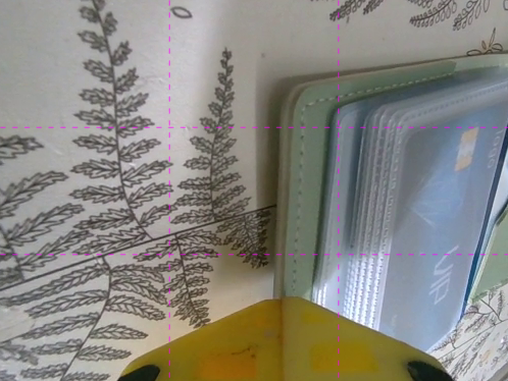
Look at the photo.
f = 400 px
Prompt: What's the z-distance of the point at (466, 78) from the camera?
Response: Looks like 9.9 centimetres.

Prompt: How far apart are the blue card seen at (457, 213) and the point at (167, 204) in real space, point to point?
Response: My estimate is 8.2 centimetres.

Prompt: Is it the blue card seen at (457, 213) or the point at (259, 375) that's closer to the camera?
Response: Looks like the point at (259, 375).

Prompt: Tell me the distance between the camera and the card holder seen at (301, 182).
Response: That's 8.2 centimetres.

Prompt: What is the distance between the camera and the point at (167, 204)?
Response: Somewhere near 7.4 centimetres.

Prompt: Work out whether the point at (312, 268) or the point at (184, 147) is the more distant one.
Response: My answer is the point at (312, 268).

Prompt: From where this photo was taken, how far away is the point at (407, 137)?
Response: Depth: 8.2 centimetres.

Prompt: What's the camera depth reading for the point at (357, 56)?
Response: It's roughly 8.5 centimetres from the lens.

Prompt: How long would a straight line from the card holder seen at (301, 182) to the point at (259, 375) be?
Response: approx 3.7 centimetres

